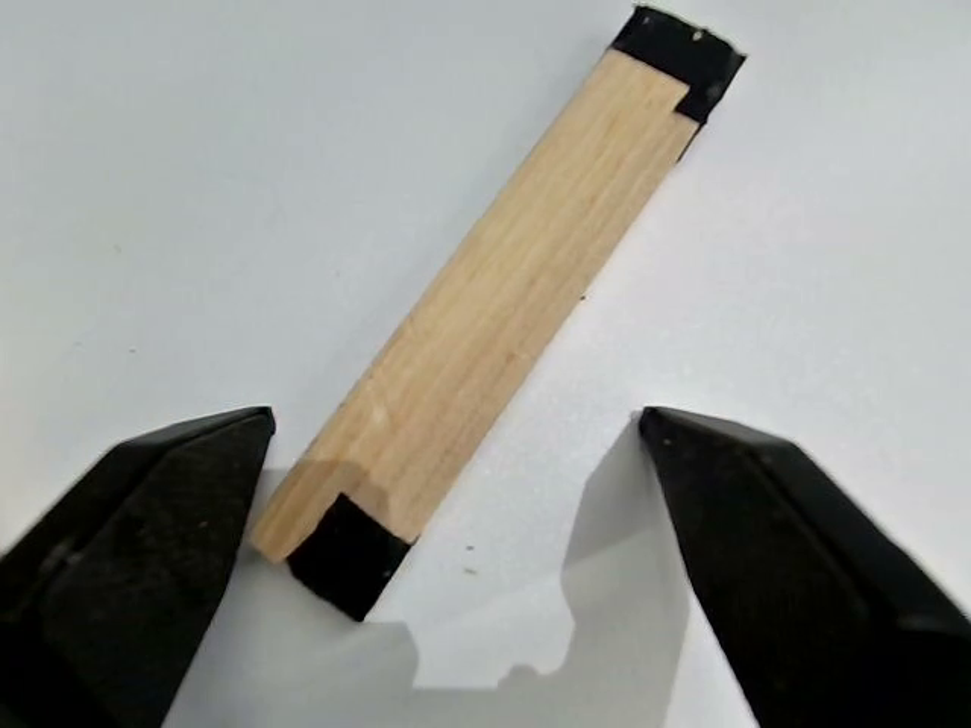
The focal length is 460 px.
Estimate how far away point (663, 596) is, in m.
0.096
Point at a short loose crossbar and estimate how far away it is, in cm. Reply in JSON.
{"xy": [501, 288], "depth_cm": 9.7}
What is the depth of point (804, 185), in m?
0.114
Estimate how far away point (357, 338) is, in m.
0.108
